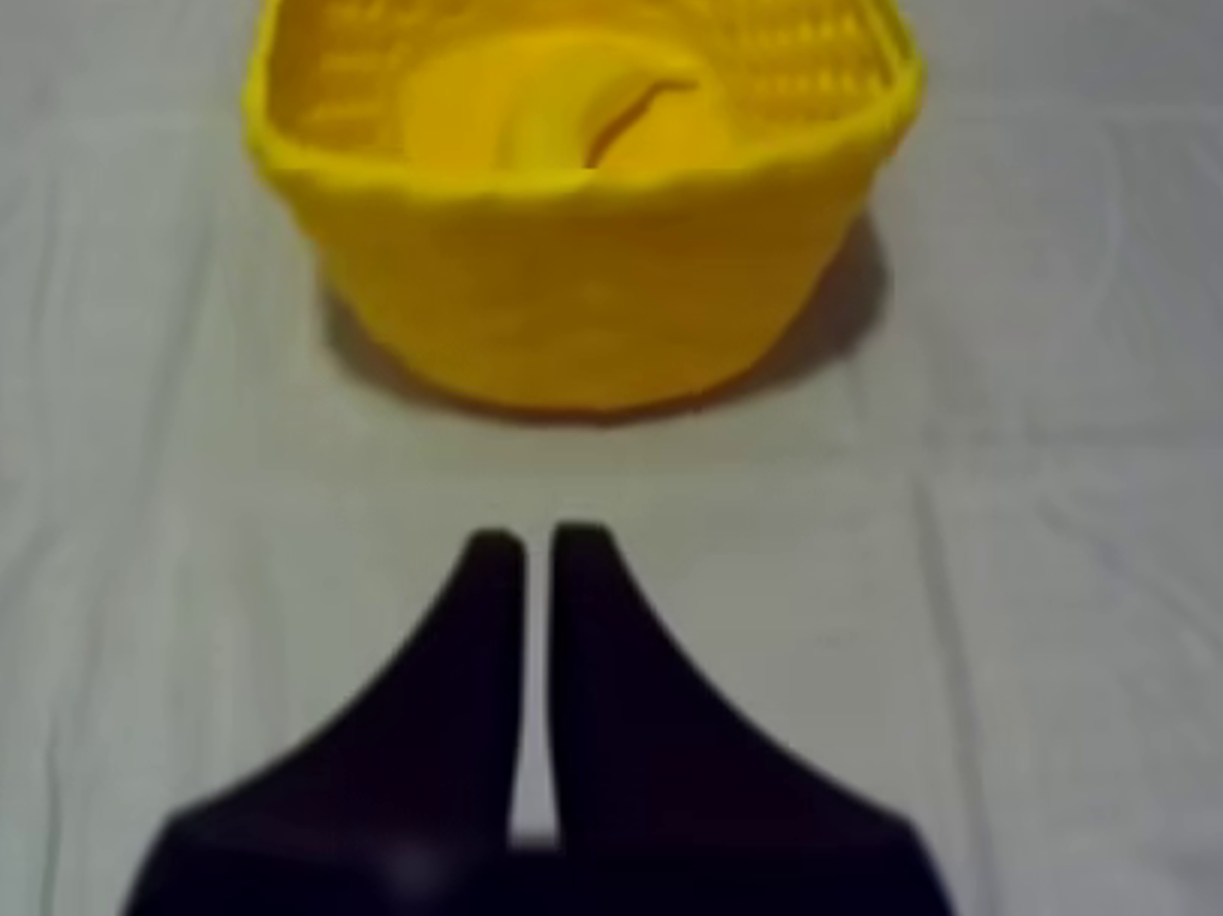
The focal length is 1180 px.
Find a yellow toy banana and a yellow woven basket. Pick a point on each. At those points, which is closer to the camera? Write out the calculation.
Yellow toy banana: pixel (546, 97), depth ≈ 43.9 cm
Yellow woven basket: pixel (576, 290), depth ≈ 29.2 cm
Depths: 29.2 < 43.9
Closer to the camera: yellow woven basket
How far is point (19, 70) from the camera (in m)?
0.47
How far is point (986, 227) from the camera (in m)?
0.40
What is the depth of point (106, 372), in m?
0.36
